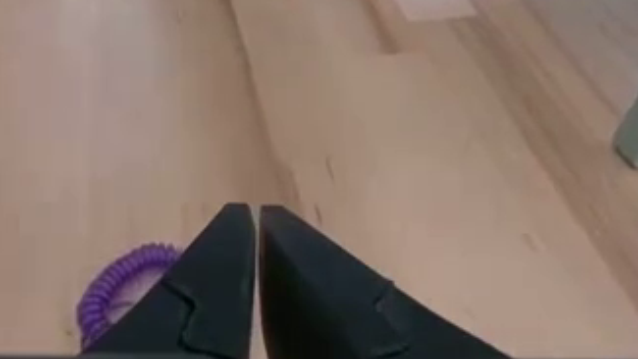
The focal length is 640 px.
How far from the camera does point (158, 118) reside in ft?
0.93

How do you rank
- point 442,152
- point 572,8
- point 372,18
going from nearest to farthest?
point 442,152 → point 372,18 → point 572,8

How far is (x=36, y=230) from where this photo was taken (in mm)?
238

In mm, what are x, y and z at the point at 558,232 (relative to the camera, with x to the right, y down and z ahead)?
(92, 20, 272)

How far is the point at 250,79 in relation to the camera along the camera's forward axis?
1.018ft

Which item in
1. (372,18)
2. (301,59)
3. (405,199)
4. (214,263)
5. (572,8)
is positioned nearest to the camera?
(214,263)

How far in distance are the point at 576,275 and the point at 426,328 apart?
0.21 meters

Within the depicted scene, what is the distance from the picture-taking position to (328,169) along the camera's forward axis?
27.8cm

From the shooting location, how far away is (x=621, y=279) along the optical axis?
0.26 metres

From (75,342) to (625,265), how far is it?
0.20 metres

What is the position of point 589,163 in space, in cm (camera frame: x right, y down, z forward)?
(11.5, -0.8, 29.9)

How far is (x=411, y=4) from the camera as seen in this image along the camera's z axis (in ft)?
1.20

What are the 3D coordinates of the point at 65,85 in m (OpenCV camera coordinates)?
(-0.123, -0.045, 0.292)

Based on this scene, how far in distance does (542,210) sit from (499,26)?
12.6 centimetres

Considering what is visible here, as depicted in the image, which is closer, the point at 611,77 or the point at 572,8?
the point at 611,77

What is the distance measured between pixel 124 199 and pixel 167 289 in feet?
0.63

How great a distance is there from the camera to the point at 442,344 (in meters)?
0.07

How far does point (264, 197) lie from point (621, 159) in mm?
158

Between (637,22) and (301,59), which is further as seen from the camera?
(637,22)

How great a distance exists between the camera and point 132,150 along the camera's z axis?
0.890ft

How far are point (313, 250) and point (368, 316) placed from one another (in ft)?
0.06

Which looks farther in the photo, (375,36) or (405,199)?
(375,36)

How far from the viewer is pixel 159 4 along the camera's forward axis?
343 millimetres
